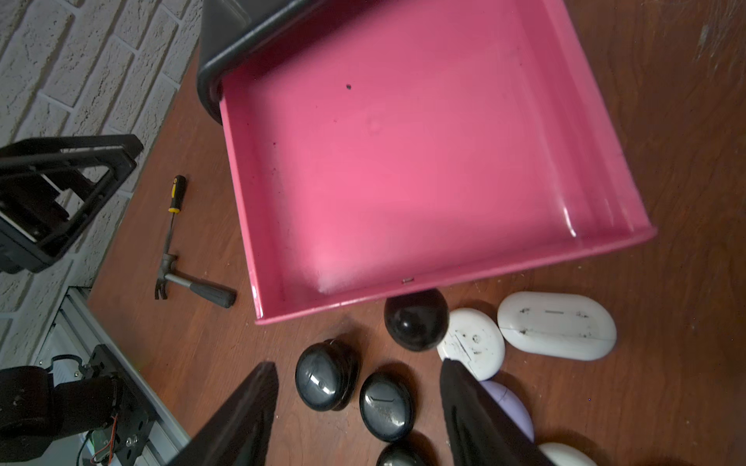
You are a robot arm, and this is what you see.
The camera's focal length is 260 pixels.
Q: Which direction, right or left, takes the gripper farther from the earphones?
A: left
Q: Considering only straight-line distance, is the pulled-out drawer at [403, 162] within 0.2 meters of the gripper's fingertips?
A: yes
Q: On the screen, which way vertically is the earphones from the pulled-out drawer at [403, 162]? Up or down?
A: down
